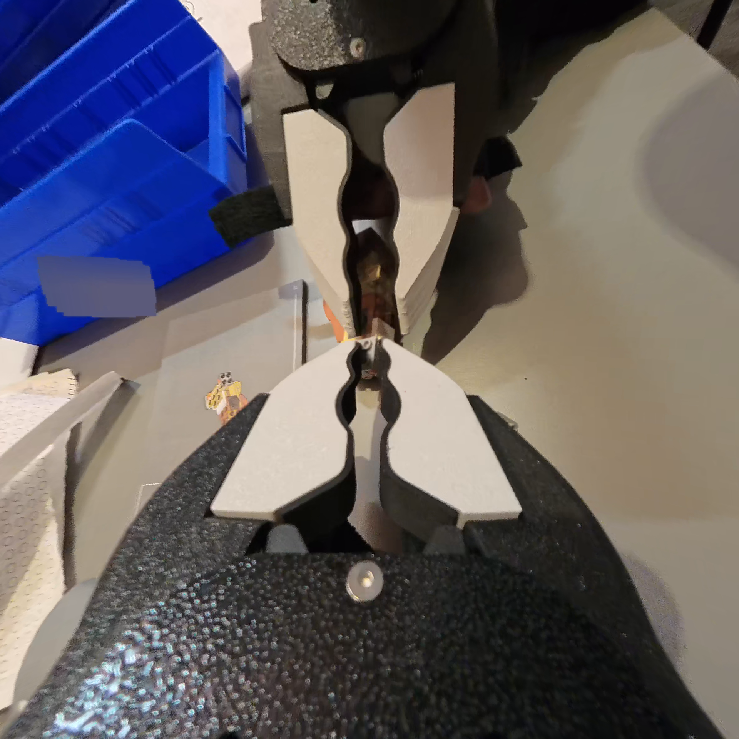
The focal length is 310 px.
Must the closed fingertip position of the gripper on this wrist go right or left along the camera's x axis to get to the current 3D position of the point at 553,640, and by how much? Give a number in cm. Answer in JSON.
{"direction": "right", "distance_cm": 2.6}

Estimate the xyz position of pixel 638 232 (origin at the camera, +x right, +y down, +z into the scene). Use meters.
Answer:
(0.135, -0.069, 0.156)

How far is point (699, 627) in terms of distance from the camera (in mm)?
105

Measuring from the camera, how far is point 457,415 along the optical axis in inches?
3.43

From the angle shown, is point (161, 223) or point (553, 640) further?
point (161, 223)

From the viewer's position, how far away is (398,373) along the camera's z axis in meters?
0.10

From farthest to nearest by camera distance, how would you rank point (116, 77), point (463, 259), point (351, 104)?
1. point (116, 77)
2. point (463, 259)
3. point (351, 104)

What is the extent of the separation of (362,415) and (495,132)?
0.694ft

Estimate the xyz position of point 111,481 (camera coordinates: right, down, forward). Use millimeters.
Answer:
(-185, 80, 222)

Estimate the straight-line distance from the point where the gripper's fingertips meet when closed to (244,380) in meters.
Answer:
0.11

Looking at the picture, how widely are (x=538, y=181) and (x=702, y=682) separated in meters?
0.23

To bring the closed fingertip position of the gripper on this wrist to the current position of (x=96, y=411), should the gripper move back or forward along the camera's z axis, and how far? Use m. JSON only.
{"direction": "forward", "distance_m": 0.114}

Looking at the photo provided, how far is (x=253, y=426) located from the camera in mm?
83

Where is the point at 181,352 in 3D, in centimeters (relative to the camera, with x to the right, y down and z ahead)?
(-14.6, -1.3, 24.0)

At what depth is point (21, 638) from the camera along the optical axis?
0.630 feet

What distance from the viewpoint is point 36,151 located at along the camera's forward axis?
0.33 m

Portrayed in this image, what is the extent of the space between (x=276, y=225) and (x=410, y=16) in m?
0.10

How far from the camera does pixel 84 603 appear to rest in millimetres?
157

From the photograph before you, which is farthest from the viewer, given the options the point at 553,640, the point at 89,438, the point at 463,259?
the point at 89,438

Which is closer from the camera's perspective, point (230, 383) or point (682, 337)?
point (682, 337)

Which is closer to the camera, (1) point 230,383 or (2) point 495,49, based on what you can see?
(2) point 495,49

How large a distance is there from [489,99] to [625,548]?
0.567 feet

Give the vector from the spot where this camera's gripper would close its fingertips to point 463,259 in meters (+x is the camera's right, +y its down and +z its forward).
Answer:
(0.057, -0.055, 0.043)

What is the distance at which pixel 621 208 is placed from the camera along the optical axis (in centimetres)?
16.3

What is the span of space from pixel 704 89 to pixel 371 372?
240 mm

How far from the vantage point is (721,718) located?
97 millimetres

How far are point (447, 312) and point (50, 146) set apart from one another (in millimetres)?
458
